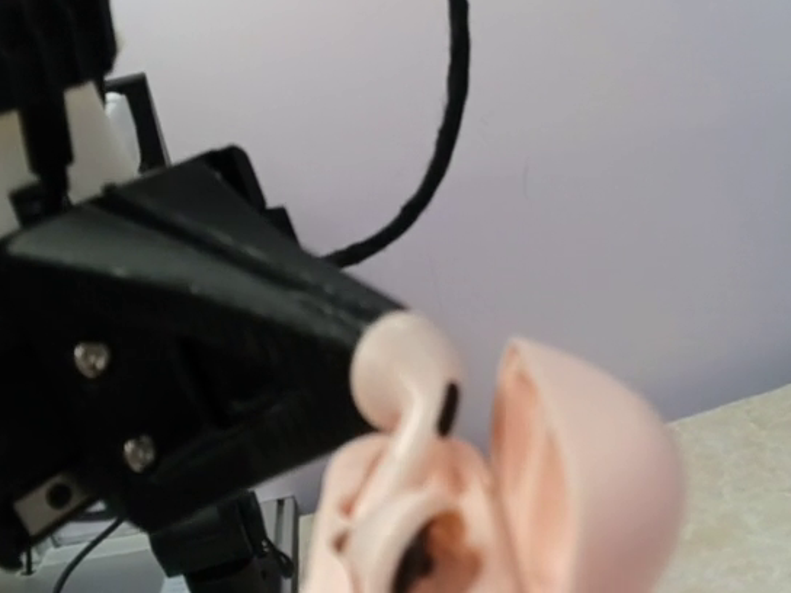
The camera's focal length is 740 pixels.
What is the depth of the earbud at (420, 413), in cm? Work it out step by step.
True size ≈ 1.4 cm
Opposite edges: (363, 415), (456, 413)
Apparent size = √((456 − 363)² + (415 − 413)²) = 93 px
Depth = focal length × true size / apparent size = 740 × 1.4 / 93 = 11.1 cm
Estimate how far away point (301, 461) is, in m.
0.12
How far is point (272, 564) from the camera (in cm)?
60.7
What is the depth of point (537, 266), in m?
0.80
